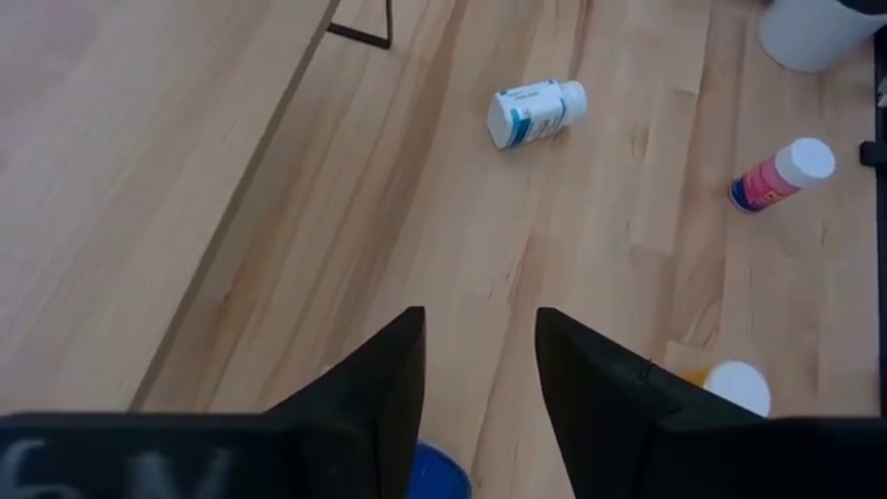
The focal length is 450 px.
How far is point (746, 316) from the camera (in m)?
0.402
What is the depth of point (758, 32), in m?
0.505
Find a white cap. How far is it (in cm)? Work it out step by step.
Pixel: (735, 381)
Edges: (712, 370), (770, 397)
Apparent size = sqrt((770 - 712)**2 + (397 - 370)**2) = 64 px
Physical size ~ 4.4 cm
Depth = focal length * physical size / apparent size = 450 * 4.4 / 64 = 30.9 cm
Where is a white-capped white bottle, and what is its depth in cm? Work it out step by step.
Pixel: (534, 108)
Edges: (488, 123), (585, 99)
Apparent size = sqrt((585 - 488)**2 + (123 - 99)**2) = 100 px
Physical size ~ 8.9 cm
Depth = focal length * physical size / apparent size = 450 * 8.9 / 100 = 40.0 cm
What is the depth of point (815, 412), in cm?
38.2
